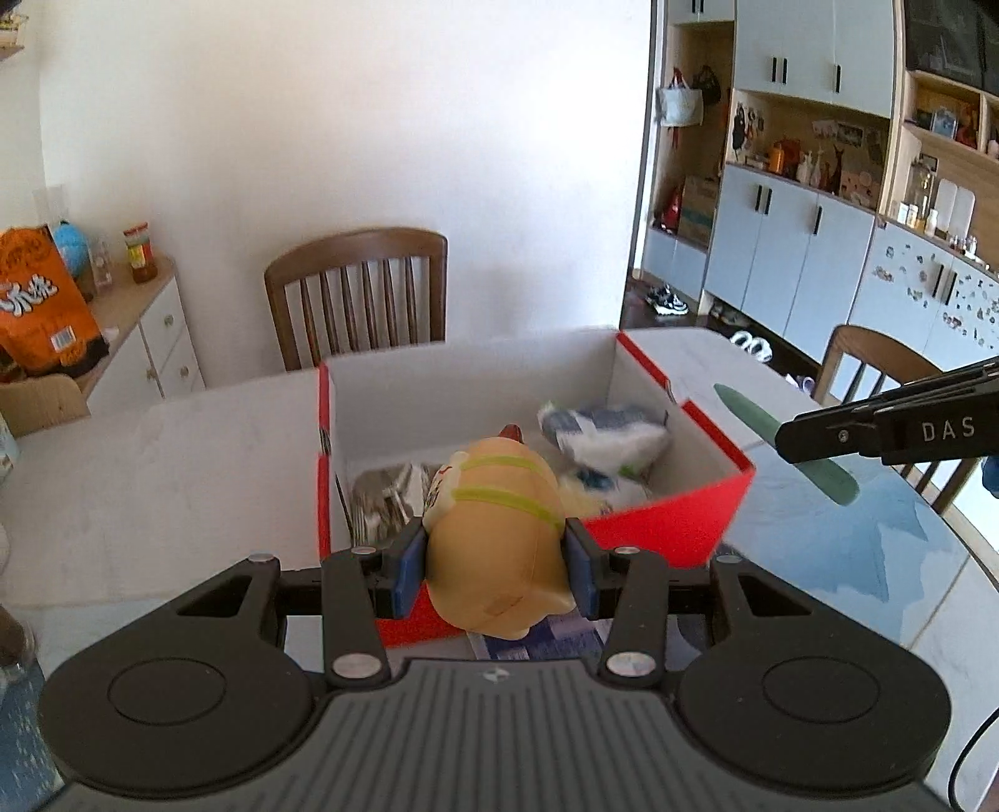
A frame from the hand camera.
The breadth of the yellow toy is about 4.0 centimetres.
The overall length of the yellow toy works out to 6.5 centimetres.
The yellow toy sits 13.0 centimetres from the camera.
